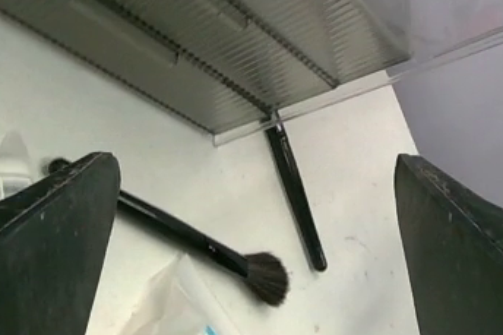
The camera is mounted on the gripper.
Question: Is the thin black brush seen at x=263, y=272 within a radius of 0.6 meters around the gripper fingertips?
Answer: yep

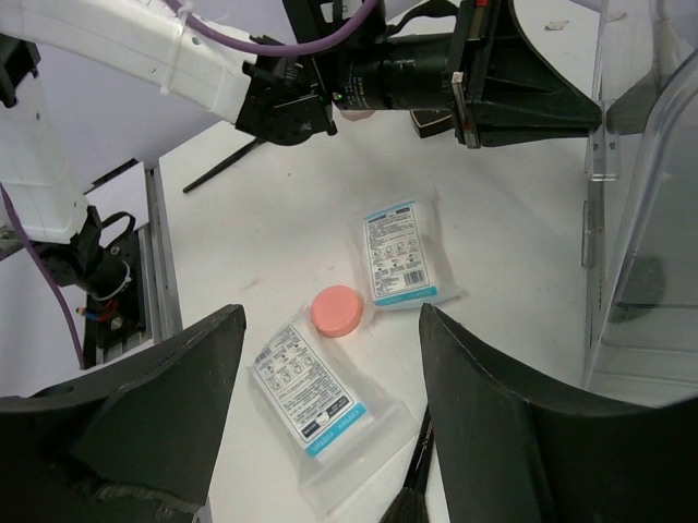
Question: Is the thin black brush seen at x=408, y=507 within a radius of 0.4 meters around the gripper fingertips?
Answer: yep

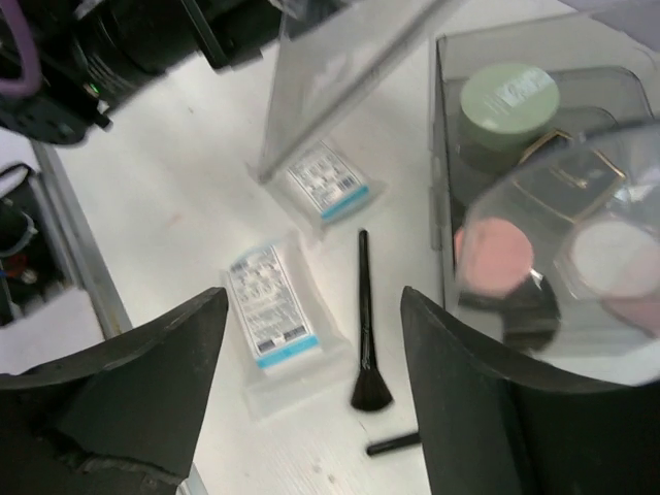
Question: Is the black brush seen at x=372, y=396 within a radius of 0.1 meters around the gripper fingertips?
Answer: nope

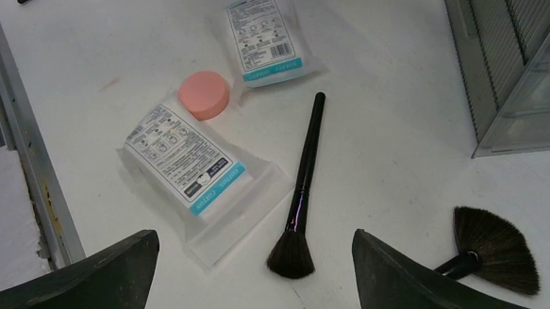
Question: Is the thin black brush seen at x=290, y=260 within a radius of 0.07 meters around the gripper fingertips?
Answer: nope

